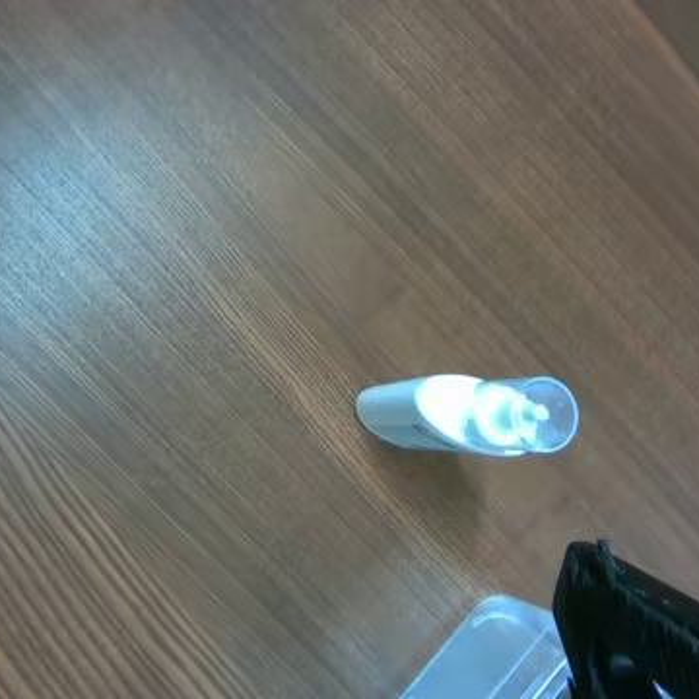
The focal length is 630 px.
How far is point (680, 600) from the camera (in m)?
0.07
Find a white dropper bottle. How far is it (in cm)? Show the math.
Location: (447, 410)
Edges: (467, 450), (468, 377)
Span in pixels = sqrt((468 - 467)**2 + (450 - 377)**2) = 73 px
Physical span ~ 3.3 cm
Depth = focal length * physical span / span in pixels = 630 * 3.3 / 73 = 28.5 cm
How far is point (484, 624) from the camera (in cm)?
37.3
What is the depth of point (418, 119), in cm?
40.6
